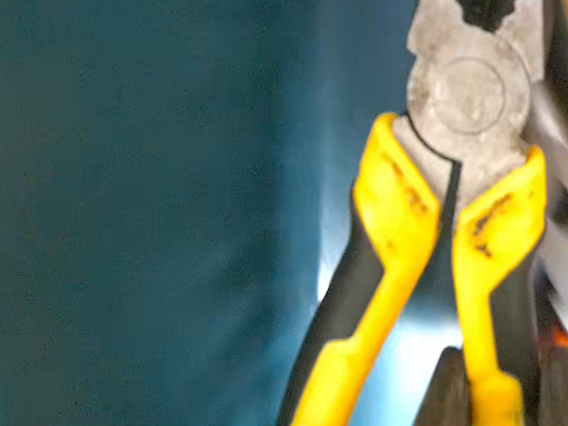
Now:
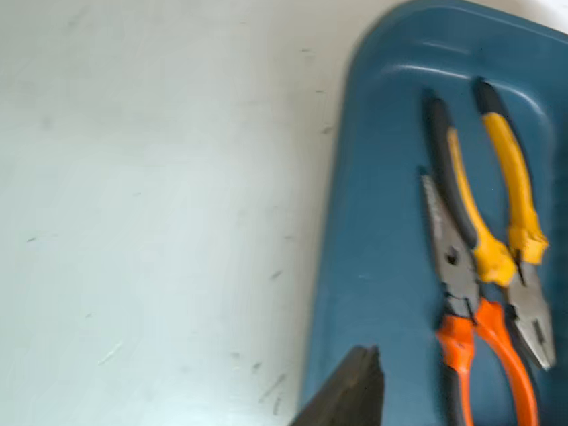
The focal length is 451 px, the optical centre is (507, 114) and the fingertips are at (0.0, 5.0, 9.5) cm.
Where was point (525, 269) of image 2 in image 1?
out of view
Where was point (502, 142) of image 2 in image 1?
out of view
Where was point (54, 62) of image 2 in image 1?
out of view
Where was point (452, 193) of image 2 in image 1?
[558, 40]
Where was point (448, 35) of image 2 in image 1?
out of view
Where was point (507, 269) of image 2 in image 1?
out of view
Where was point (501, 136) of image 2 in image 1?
out of view
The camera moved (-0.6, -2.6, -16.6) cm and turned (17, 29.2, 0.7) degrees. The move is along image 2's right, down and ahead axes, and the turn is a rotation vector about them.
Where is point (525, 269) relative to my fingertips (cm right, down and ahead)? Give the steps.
In image 1: out of view, so can't triangulate
Depth by eye: about 27.1 cm
Right of the camera: about 1.1 cm
Down from the camera: about 8.8 cm
From the fingertips = (right, down, depth) - fingertips = (1.1, 8.8, 27.1) - (0.0, 5.0, 9.5) = (1.1, 3.8, 17.6) cm
If I closed now, would that point be between the fingertips? no
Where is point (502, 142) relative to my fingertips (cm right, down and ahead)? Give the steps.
In image 1: out of view, so can't triangulate
Depth by eye: about 27.7 cm
Right of the camera = (x - centre x) * depth / focal length = (502 - 507) * 27.7 / 451 = -0.3 cm
Down from the camera = (y - centre y) * depth / focal length = (142 - 114) * 27.7 / 451 = 1.7 cm
From the fingertips = (right, down, depth) - fingertips = (-0.3, 1.7, 27.7) - (0.0, 5.0, 9.5) = (-0.3, -3.3, 18.2) cm
If I closed now, would that point be between the fingertips? no
